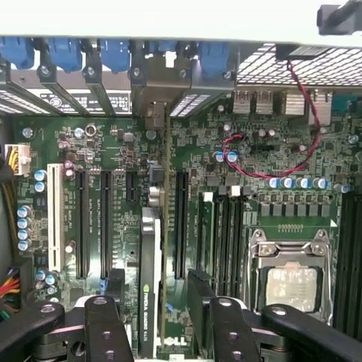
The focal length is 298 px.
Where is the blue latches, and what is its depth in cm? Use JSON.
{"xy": [64, 52], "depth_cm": 11.7}
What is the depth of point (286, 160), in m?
0.247
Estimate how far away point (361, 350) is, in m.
0.080
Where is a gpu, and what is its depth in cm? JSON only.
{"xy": [151, 278], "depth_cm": 17.6}
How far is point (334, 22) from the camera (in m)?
0.093
